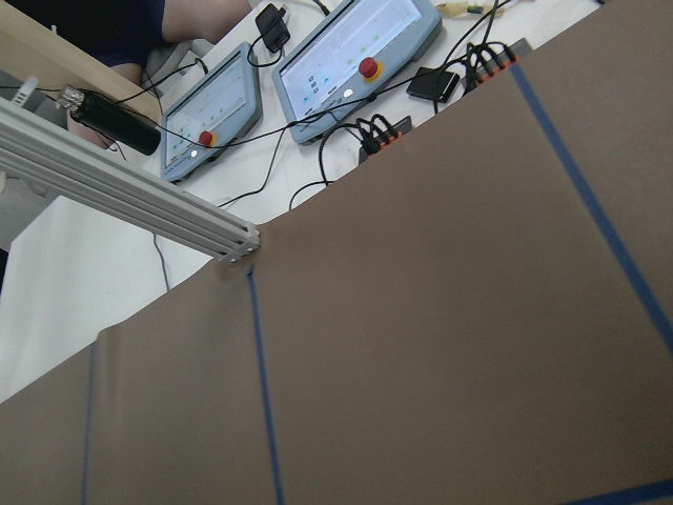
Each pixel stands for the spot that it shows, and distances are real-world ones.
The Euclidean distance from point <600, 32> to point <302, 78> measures 51.7 cm.
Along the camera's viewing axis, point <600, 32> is 45.6 cm out.
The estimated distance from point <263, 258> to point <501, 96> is 34.8 cm.
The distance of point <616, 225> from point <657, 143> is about 7.5 cm.
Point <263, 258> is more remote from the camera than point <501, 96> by 14.4 cm.
